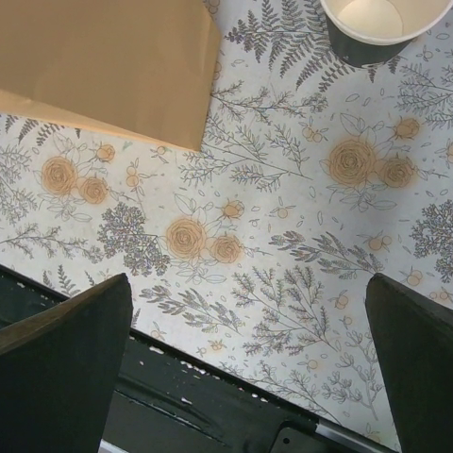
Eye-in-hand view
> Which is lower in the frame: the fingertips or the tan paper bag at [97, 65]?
the fingertips
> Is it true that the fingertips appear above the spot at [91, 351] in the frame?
yes
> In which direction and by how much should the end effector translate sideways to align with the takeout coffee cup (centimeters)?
right: 7.2 centimeters
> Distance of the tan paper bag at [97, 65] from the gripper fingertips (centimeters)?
12.9 centimeters
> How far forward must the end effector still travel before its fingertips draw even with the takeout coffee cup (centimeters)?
17.9 centimeters
